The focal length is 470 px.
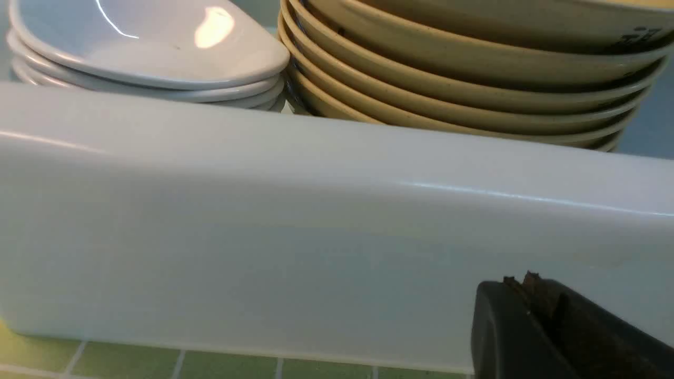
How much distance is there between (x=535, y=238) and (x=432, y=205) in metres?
0.038

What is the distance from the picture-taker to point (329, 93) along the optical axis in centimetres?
24.4

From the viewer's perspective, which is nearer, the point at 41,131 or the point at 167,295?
the point at 41,131

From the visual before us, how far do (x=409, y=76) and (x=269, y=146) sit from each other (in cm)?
10.3

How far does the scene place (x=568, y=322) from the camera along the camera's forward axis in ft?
0.315

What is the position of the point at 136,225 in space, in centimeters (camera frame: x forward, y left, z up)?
(15.7, 6.7, -1.0)

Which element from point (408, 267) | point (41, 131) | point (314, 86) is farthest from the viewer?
point (314, 86)

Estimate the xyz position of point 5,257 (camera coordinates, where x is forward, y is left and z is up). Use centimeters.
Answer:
(17.7, 12.4, -2.3)

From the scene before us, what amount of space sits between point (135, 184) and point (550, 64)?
0.171m

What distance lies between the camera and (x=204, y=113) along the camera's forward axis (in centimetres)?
14.5

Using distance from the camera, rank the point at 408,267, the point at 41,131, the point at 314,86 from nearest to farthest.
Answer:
the point at 41,131 < the point at 408,267 < the point at 314,86

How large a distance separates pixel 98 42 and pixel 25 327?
153 mm

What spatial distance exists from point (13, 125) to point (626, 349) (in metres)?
0.157

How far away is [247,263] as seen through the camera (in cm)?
17.3

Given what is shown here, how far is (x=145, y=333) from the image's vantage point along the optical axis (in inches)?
8.69

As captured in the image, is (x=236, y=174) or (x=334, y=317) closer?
(x=236, y=174)

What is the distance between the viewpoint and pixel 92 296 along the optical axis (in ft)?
0.645

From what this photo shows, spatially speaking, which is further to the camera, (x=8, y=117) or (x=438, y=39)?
(x=438, y=39)

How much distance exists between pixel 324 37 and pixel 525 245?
0.138 meters

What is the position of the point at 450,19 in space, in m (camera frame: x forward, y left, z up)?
(0.198, -0.046, 0.073)

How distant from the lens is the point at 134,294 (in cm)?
19.4

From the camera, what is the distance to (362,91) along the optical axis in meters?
0.233

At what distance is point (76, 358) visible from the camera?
0.221 m
